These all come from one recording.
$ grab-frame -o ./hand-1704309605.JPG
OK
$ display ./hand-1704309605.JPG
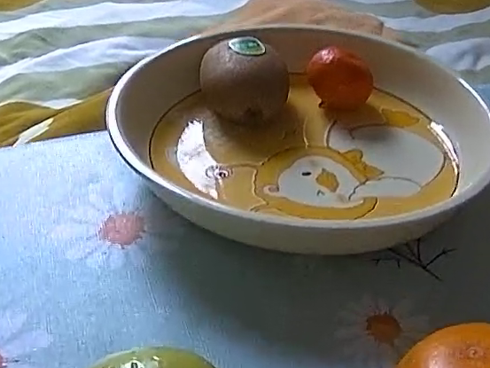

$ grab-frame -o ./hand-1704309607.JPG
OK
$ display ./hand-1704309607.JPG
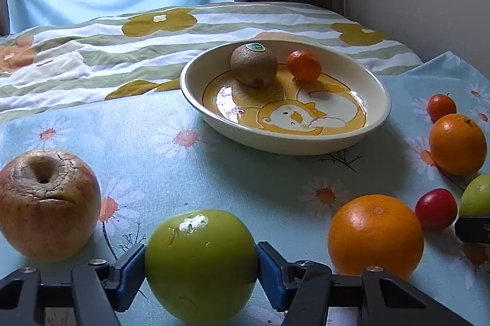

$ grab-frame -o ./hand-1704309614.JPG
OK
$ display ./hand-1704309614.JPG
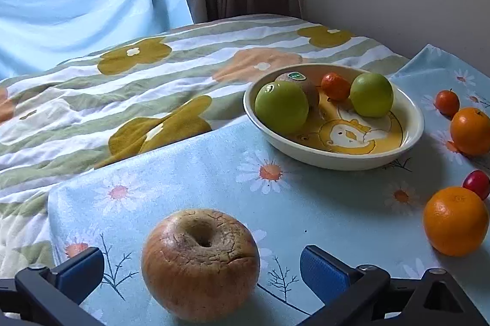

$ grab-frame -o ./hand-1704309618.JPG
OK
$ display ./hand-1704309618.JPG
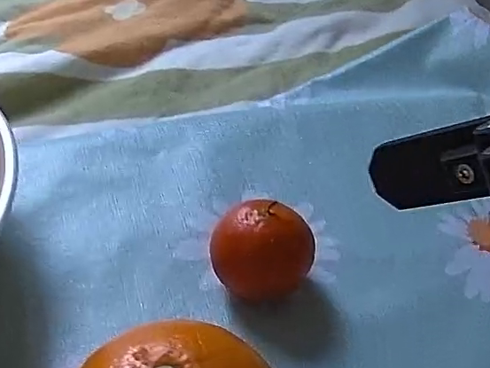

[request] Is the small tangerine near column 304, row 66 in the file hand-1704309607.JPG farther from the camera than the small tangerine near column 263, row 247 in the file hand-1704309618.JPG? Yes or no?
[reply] yes
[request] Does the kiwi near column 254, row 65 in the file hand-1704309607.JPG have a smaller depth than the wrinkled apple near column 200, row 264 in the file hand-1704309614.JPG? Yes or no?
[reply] no
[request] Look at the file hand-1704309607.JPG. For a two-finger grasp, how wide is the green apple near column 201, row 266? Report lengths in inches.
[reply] 1.8 in
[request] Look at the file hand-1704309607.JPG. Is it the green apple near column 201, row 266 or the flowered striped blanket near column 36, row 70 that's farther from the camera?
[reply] the flowered striped blanket
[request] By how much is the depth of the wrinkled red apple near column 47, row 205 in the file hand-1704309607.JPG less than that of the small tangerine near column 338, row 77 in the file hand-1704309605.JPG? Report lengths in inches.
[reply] 7.4 in
